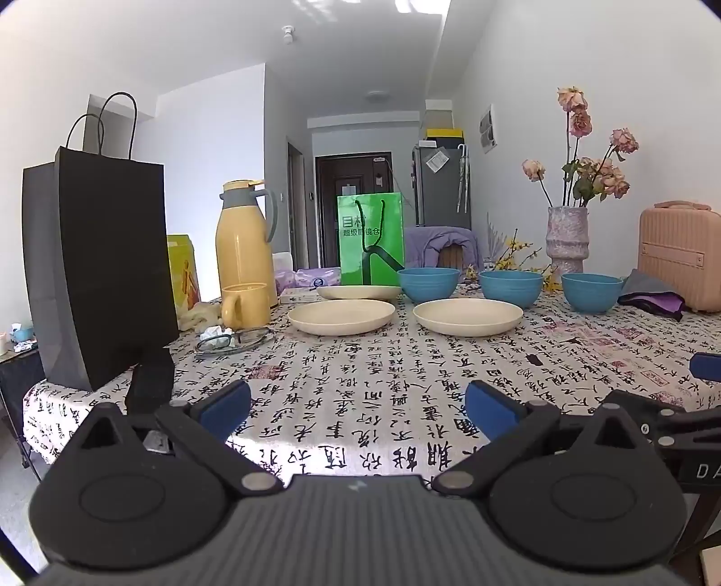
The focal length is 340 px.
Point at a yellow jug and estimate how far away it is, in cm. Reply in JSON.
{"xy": [244, 253], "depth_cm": 72.4}
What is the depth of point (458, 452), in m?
0.237
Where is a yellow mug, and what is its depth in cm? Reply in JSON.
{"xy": [246, 308], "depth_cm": 60.4}
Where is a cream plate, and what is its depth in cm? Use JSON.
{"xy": [449, 314], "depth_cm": 61.9}
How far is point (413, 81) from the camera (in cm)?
321.5
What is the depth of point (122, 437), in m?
0.065
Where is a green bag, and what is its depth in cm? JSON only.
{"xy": [369, 220], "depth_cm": 85.0}
